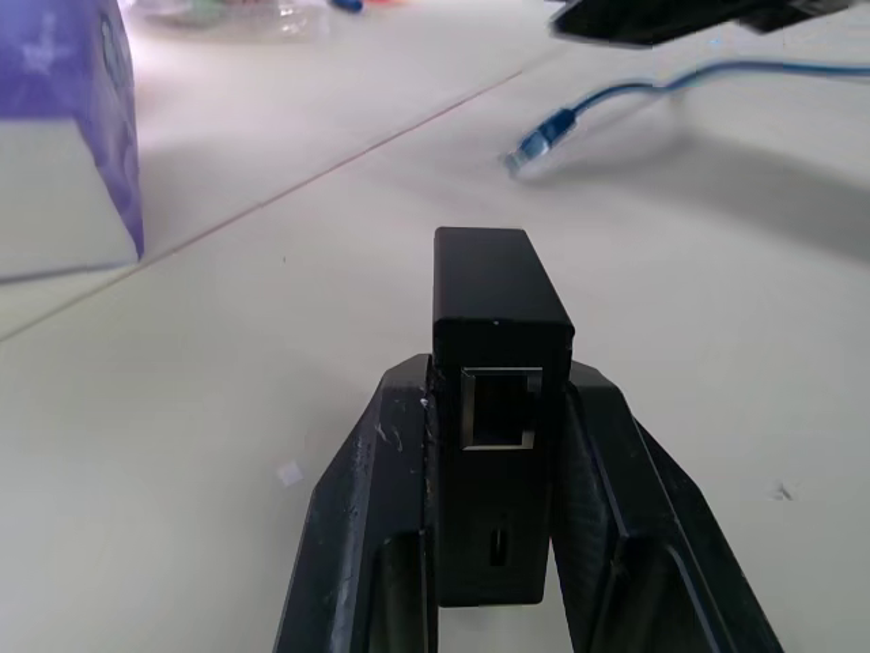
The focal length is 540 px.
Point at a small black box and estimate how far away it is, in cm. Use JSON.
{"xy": [498, 408], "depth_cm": 7.8}
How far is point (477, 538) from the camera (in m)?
0.085
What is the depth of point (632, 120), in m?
0.269
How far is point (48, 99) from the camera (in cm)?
13.9
